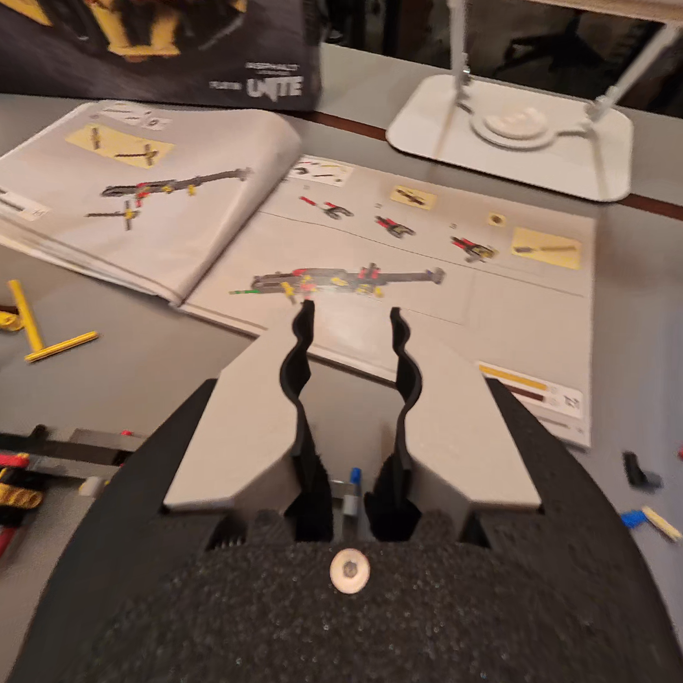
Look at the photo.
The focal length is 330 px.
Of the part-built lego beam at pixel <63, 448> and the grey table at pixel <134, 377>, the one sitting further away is the grey table.
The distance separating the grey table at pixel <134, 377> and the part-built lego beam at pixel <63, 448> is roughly 1.9 inches.
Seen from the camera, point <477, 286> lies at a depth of 9.1 inches.
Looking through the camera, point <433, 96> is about 14.3 inches away.
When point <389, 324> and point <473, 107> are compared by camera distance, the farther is point <473, 107>.
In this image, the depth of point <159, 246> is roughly 9.8 inches.
